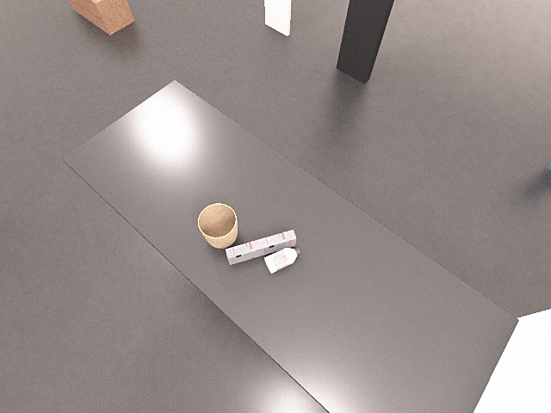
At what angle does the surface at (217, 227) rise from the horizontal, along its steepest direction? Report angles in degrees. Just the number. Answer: 1
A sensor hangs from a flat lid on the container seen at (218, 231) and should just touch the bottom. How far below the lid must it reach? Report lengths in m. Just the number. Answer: 0.108
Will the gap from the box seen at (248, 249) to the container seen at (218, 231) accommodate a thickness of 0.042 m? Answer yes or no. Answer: No.
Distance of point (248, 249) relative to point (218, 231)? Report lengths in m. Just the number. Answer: 0.158
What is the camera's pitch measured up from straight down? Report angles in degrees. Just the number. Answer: 28
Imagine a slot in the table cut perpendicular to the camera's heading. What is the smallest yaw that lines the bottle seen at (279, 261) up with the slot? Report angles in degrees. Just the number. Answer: 27
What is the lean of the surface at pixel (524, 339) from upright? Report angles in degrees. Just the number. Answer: 0
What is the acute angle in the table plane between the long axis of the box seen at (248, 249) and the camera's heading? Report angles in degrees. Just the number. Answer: 72
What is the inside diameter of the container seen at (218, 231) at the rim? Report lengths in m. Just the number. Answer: 0.119
